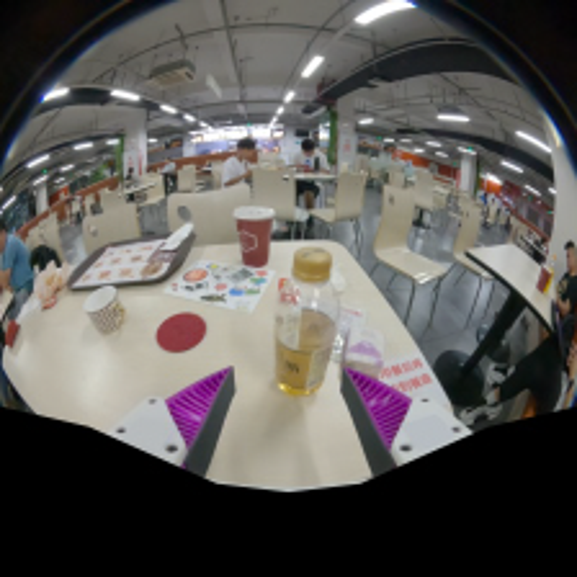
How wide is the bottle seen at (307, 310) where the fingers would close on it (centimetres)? approximately 5.0 centimetres
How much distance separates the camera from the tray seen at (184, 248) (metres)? approximately 0.537 metres
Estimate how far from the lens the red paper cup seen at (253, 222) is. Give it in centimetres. approximately 44.7 centimetres
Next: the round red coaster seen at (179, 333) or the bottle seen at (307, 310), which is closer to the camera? the bottle
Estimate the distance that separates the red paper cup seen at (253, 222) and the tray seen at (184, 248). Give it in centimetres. approximately 22.3 centimetres
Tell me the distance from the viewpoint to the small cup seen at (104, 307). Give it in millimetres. approximately 283 millimetres
